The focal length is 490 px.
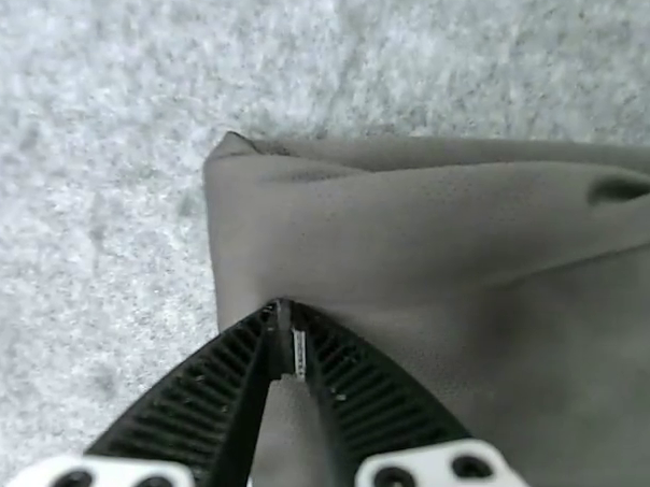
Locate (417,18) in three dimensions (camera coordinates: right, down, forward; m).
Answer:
(0.023, -0.055, 0.120)

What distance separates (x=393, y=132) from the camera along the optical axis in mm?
129

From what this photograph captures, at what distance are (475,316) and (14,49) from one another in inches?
5.43

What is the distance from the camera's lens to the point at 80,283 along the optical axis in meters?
0.140

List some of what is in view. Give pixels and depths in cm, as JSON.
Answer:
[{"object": "olive shirt", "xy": [432, 231], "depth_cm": 12.4}]

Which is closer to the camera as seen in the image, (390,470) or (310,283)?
(390,470)

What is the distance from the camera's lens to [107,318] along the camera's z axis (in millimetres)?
145

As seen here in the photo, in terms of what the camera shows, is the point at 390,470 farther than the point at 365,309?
No

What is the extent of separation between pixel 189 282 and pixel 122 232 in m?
0.023

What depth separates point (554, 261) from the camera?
5.15 inches

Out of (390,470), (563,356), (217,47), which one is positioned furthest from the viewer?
(563,356)

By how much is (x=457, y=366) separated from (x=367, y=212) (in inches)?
2.21

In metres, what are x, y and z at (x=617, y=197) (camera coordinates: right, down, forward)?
(0.073, -0.012, 0.125)

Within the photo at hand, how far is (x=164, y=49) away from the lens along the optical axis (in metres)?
0.120

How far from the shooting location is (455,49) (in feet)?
0.404

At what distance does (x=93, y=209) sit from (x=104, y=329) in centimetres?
3.8

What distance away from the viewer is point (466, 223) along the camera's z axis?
0.404ft

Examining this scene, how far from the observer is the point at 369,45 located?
0.122 m
